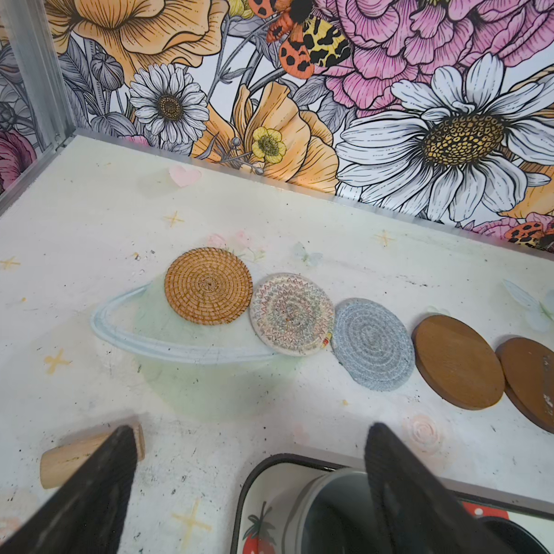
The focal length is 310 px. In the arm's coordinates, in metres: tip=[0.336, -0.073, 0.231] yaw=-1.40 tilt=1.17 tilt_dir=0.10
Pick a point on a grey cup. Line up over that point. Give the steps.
Grey cup: at (329, 508)
Where the gripper would land: (203, 510)
Offset right in the image ≈ 0.100 m
Offset up in the image ≈ 0.000 m
Image right, in the arm's axes = (cos(yaw), sin(yaw)) = (cos(-1.40), sin(-1.40)) = (0.170, -0.985)
Image up, in the arm's axes = (-sin(yaw), cos(yaw)) = (0.985, 0.170)
Move = offset right × image right + offset up × image up = 0.100 × (0.170, -0.985) + 0.000 × (0.985, 0.170) = (0.017, -0.099) m
New position = tip + move = (0.336, -0.073) + (0.017, -0.099) = (0.353, -0.172) m
Distance to move = √(0.017² + (-0.099)²) = 0.100 m
Lined up already (within 0.02 m)? 0.100 ≥ 0.02, so no
